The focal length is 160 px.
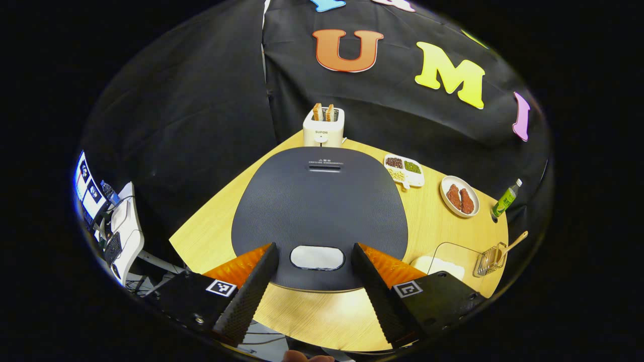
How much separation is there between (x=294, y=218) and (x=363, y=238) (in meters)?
0.077

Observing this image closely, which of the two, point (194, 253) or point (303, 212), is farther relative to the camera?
point (194, 253)

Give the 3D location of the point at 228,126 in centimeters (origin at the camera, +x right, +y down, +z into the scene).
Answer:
(-47.8, -33.4, 68.1)

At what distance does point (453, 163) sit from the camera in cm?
56.0

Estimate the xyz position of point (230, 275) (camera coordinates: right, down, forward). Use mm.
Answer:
(-61, 70, 78)

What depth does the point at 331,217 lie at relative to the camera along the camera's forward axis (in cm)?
17.1

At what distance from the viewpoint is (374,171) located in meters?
0.224

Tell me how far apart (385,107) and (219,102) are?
77.1 cm

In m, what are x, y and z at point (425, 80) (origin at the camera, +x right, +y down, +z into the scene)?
(0.419, -0.469, 0.406)

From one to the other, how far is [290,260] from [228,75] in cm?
86.3

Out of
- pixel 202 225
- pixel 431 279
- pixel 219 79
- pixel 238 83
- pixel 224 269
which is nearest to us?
pixel 431 279

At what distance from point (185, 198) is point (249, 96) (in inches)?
28.65

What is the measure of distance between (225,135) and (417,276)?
3.004 ft

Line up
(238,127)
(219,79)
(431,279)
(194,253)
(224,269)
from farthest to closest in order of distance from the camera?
(238,127) → (219,79) → (194,253) → (224,269) → (431,279)

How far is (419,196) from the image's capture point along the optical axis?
0.424 m

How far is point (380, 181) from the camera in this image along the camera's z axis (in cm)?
20.9

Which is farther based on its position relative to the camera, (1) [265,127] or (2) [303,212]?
(1) [265,127]

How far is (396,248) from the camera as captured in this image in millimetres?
140

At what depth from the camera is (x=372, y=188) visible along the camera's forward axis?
0.656ft

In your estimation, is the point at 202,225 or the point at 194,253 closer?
the point at 194,253

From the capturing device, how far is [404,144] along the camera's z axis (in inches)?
25.62

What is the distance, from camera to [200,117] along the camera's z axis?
1.780 ft

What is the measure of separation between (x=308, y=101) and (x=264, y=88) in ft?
0.842
